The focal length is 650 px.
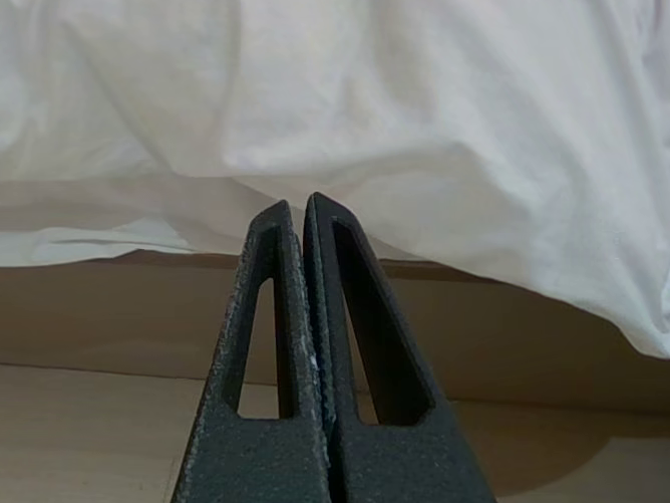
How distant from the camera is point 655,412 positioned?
35.83 inches

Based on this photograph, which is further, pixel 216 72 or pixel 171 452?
pixel 171 452

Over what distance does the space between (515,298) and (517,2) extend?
0.373 meters

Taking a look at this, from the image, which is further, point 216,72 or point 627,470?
point 627,470

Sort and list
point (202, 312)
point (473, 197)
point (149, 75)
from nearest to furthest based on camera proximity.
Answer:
point (473, 197), point (149, 75), point (202, 312)

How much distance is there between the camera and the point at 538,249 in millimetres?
460

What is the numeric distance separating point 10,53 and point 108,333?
17.50 inches

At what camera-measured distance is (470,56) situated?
18.74 inches

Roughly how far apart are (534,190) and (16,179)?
17.38 inches

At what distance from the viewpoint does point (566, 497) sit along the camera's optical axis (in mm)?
822

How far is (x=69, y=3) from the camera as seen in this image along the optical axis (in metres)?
0.500

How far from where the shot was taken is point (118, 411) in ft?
2.861

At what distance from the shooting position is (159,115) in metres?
0.535

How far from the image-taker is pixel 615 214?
45.9cm

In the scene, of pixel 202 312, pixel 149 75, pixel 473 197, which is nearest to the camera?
pixel 473 197

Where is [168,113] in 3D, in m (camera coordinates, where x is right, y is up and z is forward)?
(-0.139, 0.115, 0.531)

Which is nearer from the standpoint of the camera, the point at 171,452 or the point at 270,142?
the point at 270,142

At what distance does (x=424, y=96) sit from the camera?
470 mm

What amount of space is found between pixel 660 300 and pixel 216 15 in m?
0.378

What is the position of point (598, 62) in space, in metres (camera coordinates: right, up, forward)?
(0.187, 0.136, 0.496)

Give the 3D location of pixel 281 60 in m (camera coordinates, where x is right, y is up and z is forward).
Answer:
(-0.042, 0.147, 0.499)

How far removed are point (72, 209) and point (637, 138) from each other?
50.1cm

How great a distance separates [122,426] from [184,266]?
0.259 metres
